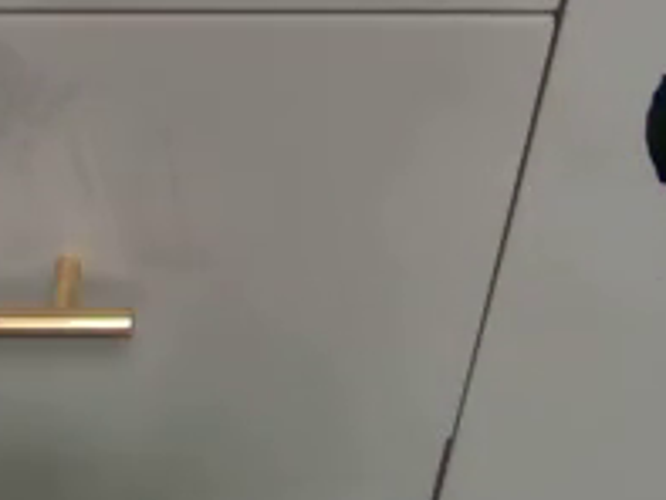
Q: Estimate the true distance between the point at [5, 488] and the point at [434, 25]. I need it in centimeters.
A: roughly 32.5 centimeters
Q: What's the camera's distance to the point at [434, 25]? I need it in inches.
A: Maybe 13.2 inches.
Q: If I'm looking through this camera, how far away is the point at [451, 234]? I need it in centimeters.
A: 41.0 centimeters.
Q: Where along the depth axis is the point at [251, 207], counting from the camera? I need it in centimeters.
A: It's about 39.0 centimeters away.
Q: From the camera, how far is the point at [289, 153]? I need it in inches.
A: 14.6 inches from the camera.
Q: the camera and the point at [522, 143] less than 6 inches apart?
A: nope
